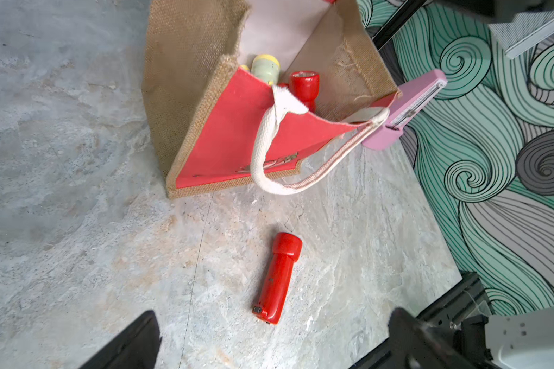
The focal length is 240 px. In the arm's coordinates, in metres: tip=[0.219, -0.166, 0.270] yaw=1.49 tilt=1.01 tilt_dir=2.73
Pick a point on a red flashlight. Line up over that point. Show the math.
Red flashlight: at (267, 309)
Spot straight below the gripper: (180, 309)
Offset right in the image: about 0.110 m
Offset up in the image: about 0.000 m
Image right, in the arm's axes = (cos(yaw), sin(yaw)) = (cos(1.49), sin(1.49)) = (0.081, 0.997)
Image up, in the arm's axes = (-sin(yaw), cos(yaw)) = (-0.997, 0.081)
Move = offset right * image right + offset up * image up = 0.110 * (0.081, 0.997) + 0.000 * (-0.997, 0.081) = (0.009, 0.110) m
Target = tip + move = (0.219, -0.166) + (0.009, 0.110) = (0.228, -0.056) m
Length of the move = sqrt(0.009^2 + 0.110^2) = 0.110 m
Already lined up (within 0.02 m)? 0.110 >= 0.02, so no
